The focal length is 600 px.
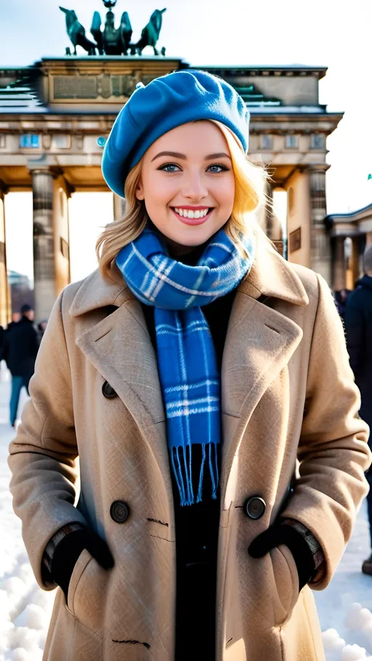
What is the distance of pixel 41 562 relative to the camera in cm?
158

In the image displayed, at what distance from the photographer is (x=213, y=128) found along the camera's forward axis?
5.29ft

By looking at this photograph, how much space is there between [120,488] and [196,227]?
72cm

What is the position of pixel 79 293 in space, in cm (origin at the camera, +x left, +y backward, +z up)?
(32, -178, 11)

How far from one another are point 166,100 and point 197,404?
806mm

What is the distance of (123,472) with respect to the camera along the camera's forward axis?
154cm

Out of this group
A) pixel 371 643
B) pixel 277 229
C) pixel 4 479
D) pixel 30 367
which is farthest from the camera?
pixel 277 229

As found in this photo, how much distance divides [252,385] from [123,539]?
512 millimetres

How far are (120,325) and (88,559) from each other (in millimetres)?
609

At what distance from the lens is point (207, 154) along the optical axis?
1.60 metres

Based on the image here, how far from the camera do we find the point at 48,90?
23.7 m

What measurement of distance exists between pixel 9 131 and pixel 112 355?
24215 mm

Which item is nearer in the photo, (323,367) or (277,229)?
(323,367)

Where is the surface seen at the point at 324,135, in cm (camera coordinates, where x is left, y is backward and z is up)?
(-551, -2380, 776)

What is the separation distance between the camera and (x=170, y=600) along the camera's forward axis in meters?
1.46

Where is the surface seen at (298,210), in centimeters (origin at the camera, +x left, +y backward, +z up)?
(-467, -2470, 497)

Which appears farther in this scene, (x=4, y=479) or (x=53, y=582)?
(x=4, y=479)

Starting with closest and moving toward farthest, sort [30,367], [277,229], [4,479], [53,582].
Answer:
[53,582], [4,479], [30,367], [277,229]

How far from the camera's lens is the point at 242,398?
4.92 feet

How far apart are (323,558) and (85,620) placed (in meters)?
0.63

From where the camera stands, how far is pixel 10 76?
24.5 metres

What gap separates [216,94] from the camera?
1.61m

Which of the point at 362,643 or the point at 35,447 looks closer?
the point at 35,447
